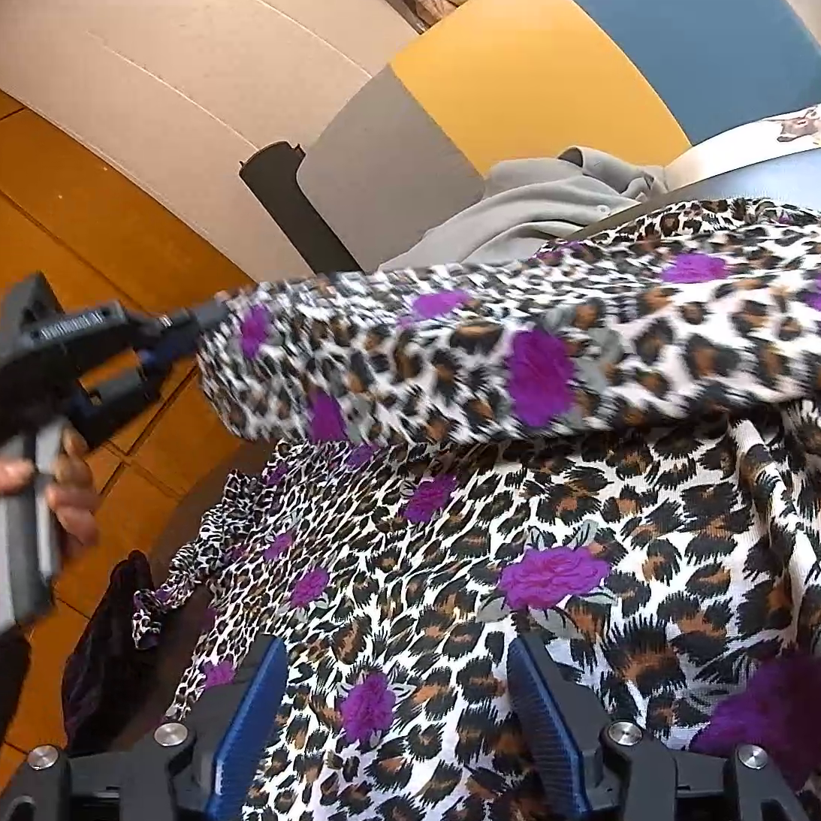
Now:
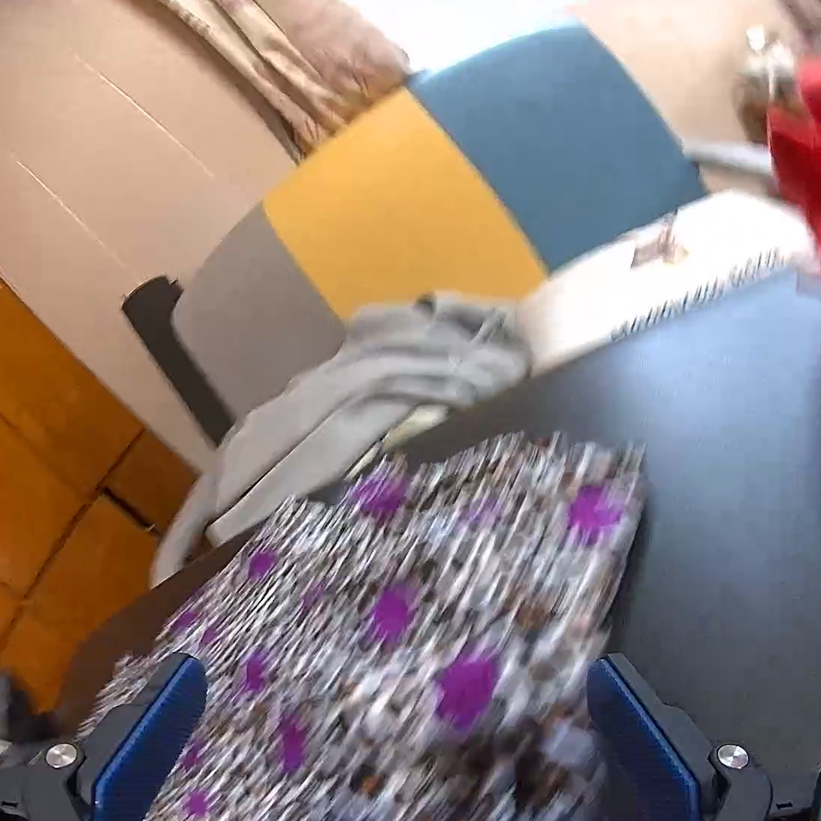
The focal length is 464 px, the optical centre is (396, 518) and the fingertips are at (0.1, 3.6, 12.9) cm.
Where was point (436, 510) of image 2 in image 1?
[620, 262]
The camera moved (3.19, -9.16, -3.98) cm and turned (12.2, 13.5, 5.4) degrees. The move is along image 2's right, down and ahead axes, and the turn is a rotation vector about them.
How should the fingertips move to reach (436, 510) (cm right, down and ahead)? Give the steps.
Match in image 1: (620, 262)
Lens distortion: too large to triangulate
Depth by eye ≈ 27.8 cm
Right of the camera = (x − centre x) × depth / focal length = (436 − 396) × 27.8 / 464 = 2.4 cm
Down from the camera = (y − centre y) × depth / focal length = (510 − 518) × 27.8 / 464 = -0.5 cm
From the fingertips = (right, down, depth) − fingertips = (2.4, -0.5, 27.8) − (0.1, 3.6, 12.9) = (2.3, -4.1, 14.9) cm
Between the fingers? no
